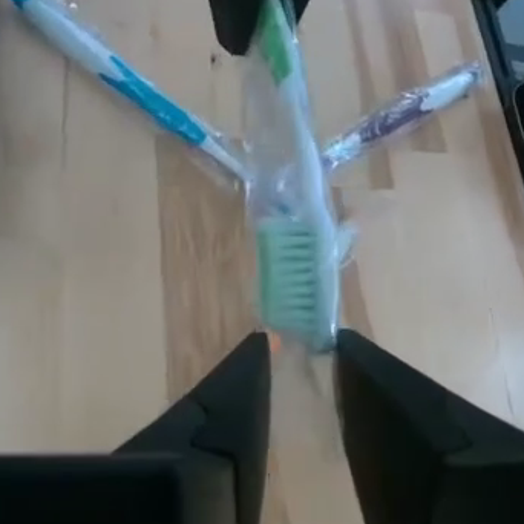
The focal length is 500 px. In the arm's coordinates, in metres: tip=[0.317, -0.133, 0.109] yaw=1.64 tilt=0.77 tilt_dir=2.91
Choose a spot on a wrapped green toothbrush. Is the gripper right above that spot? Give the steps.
Wrapped green toothbrush: pixel (291, 259)
Going straight down, the gripper lands at: (305, 350)
Gap right in the picture ≈ -0.006 m
Gap up in the picture ≈ 0.016 m
Picture right, in the arm's axes = (cos(yaw), sin(yaw)) = (cos(1.64), sin(1.64)) = (-0.069, 0.998)
Picture up, in the arm's axes = (-sin(yaw), cos(yaw)) = (-0.998, -0.069)
Move = gap right × picture right + gap up × picture up = -0.006 × (-0.069, 0.998) + 0.016 × (-0.998, -0.069) = (-0.016, -0.007) m
Goal = tip + move = (0.317, -0.133) + (-0.016, -0.007) = (0.301, -0.140) m
Distance to move = √((-0.016)² + (-0.007)²) = 0.017 m
Lined up (within 0.02 m)? 0.017 < 0.02, so yes
